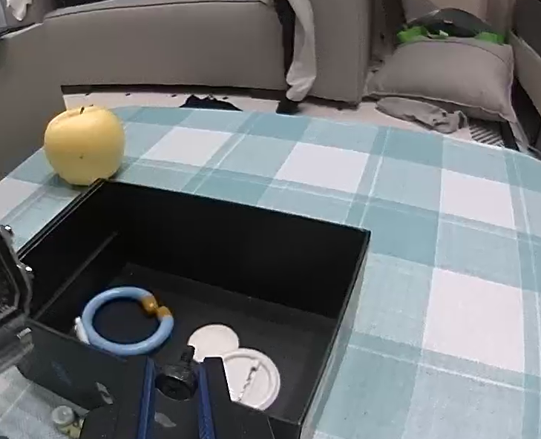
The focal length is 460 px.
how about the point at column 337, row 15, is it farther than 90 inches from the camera No.
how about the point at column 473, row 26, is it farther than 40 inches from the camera Yes.
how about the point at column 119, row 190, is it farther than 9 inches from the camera Yes.
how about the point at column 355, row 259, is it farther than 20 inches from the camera No.
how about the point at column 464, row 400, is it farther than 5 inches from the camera Yes.
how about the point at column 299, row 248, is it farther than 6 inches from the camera Yes.
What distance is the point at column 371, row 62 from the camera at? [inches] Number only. 58.5
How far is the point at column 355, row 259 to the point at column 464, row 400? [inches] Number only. 4.1
